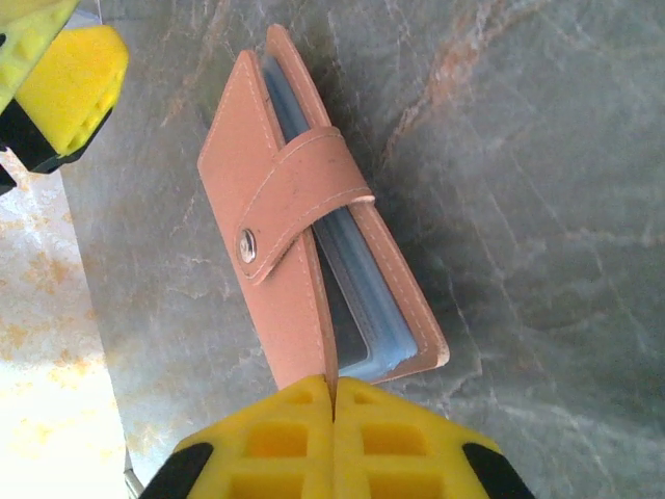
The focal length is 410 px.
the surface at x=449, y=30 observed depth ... 9.4cm
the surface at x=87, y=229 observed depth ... 44.0cm
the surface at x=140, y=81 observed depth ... 24.0cm
